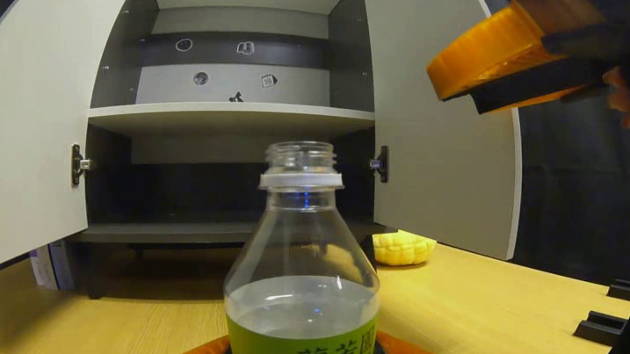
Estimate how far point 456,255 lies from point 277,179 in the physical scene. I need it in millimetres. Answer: 681 mm
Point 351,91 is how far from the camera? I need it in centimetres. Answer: 58.6 cm
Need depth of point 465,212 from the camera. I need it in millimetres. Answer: 272 mm
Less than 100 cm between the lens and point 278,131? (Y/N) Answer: Y
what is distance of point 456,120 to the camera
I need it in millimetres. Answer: 285 mm
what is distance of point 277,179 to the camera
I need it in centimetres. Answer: 9.8 cm
